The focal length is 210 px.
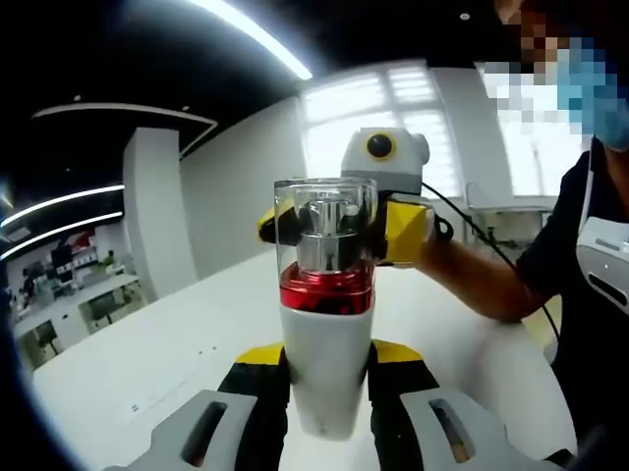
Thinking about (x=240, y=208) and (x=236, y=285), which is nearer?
(x=236, y=285)

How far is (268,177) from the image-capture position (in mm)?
2599

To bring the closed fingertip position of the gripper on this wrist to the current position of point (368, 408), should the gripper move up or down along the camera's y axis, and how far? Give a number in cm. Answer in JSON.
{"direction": "down", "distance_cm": 14.6}

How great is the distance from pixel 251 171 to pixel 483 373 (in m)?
3.049

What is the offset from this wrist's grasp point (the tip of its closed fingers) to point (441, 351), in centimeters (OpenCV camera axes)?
(18.7, 11.3, 13.7)

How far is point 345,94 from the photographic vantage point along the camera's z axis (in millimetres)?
2073

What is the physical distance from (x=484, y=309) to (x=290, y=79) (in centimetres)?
312.1

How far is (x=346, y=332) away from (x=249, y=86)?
10.055 feet

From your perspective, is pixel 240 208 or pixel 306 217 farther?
pixel 240 208

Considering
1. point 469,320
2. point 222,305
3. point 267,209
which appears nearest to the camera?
point 469,320

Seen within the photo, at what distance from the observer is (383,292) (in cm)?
52.4

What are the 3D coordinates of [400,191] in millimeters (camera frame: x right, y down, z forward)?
(70, -52, 179)

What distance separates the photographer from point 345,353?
7.7 centimetres

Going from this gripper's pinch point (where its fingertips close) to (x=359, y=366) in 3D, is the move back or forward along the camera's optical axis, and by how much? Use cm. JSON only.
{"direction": "back", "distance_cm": 4.3}

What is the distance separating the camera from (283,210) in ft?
0.253

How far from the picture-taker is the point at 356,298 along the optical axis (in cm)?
7.4

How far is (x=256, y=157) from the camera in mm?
2607

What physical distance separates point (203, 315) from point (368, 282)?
0.615 meters

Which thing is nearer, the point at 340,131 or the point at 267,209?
the point at 340,131

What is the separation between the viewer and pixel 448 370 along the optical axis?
21.9 centimetres

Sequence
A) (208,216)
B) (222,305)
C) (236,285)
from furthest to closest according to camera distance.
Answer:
(208,216) > (236,285) > (222,305)

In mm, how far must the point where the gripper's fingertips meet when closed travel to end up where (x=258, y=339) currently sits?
331

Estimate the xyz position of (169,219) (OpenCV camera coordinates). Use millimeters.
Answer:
(-1956, -362, 2089)

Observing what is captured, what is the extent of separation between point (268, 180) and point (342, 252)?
2.794m

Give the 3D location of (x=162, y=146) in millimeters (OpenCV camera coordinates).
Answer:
(-2139, -1341, 1890)

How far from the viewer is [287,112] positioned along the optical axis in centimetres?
233.6

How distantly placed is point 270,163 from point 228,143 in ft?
3.101
